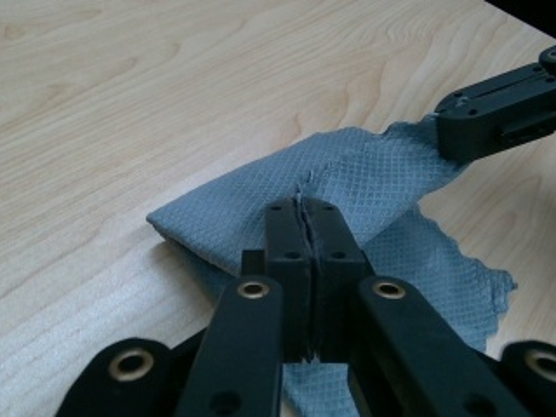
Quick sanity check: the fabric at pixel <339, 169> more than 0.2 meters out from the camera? No.
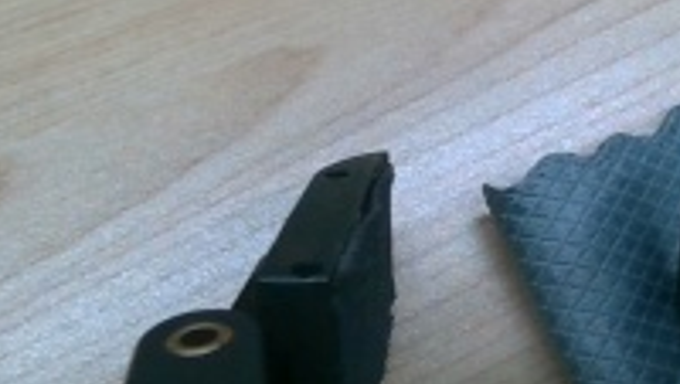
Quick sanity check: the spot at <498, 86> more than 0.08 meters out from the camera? Yes.
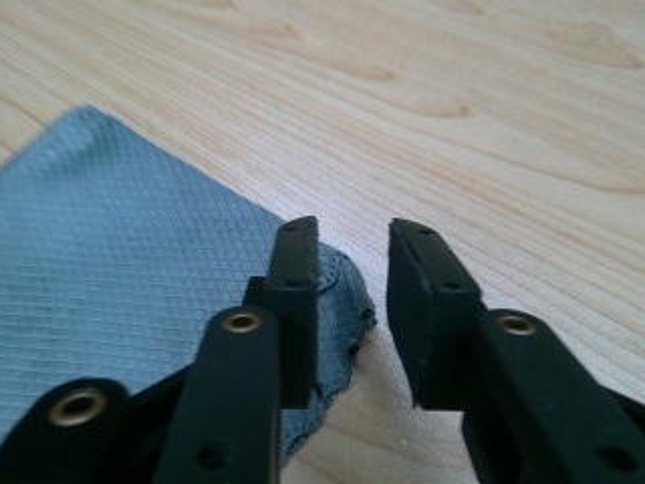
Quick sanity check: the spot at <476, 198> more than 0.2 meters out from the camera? No.
